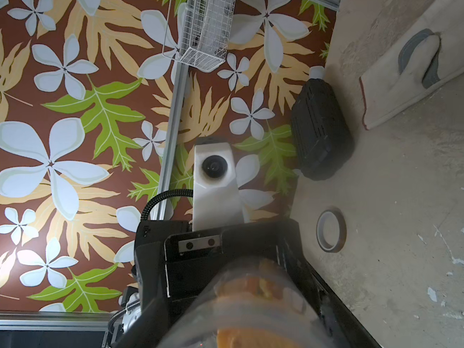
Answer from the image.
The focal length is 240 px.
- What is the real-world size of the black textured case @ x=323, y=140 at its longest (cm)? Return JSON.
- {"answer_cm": 24.9}
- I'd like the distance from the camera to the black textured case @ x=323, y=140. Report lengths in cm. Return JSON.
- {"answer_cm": 53.8}
